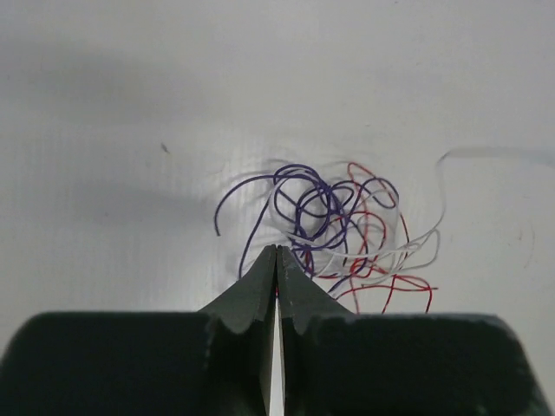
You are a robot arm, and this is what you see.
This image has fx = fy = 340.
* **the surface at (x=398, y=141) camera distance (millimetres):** 242
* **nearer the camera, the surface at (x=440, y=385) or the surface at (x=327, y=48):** surface at (x=440, y=385)
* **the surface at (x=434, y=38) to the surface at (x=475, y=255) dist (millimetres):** 174
